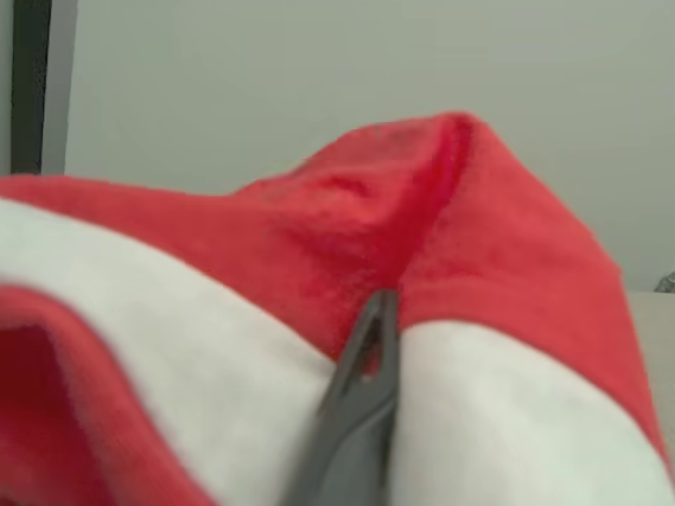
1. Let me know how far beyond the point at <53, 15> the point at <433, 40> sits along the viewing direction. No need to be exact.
142 millimeters
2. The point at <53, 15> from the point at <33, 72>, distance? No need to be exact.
49 millimeters
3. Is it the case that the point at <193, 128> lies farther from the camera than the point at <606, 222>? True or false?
false
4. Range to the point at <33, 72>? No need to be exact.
496 millimeters
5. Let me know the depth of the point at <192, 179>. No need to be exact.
596 millimeters
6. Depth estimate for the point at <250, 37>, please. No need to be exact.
545 millimeters
